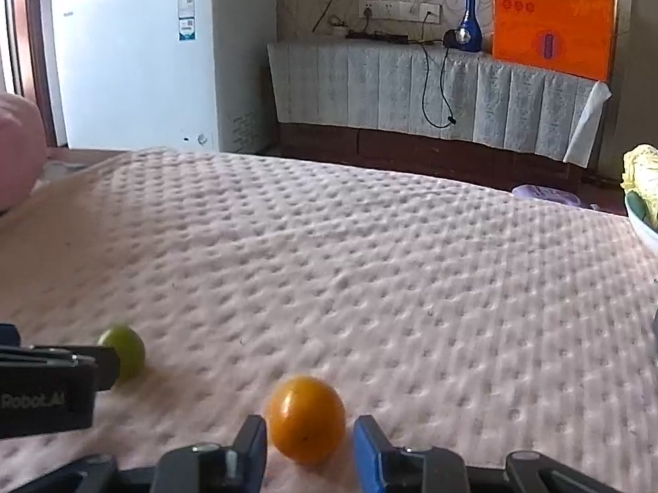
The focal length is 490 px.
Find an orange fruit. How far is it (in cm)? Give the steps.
Location: (302, 412)
Edge pixels: (286, 457), (324, 381)
Apparent size = √((324 - 286)² + (457 - 381)²) = 85 px
Physical size ≈ 3.4 cm
Depth = focal length × physical size / apparent size = 490 × 3.4 / 85 = 19.6 cm
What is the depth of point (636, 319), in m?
0.281
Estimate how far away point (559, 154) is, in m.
1.491
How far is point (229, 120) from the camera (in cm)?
175.3
